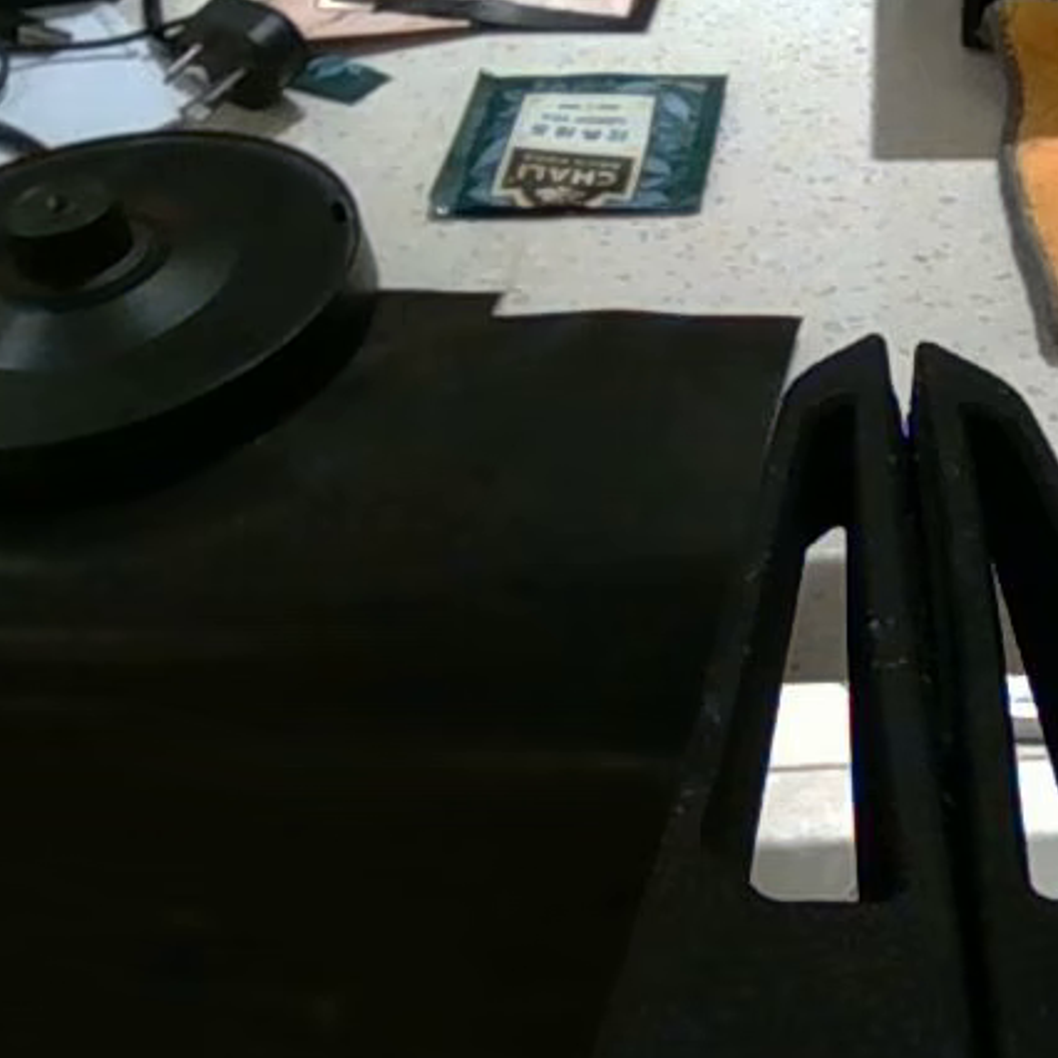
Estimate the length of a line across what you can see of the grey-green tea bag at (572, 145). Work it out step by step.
Actual size ≈ 7.2 cm
Opposite edges: (453, 145), (711, 145)
Size in the image = 711 − 453 = 258 px
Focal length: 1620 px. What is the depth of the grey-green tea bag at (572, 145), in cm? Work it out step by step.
Distance from the camera = focal length × actual size ÷ size in the image = 1620 × 7.2 ÷ 258 = 45.2 cm
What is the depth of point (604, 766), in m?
0.323
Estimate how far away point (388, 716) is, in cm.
32.4
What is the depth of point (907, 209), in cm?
42.1
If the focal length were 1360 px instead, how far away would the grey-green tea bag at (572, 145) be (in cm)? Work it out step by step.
Distance from the camera = focal length × actual size ÷ size in the image = 1360 × 7.2 ÷ 258 = 38.0 cm
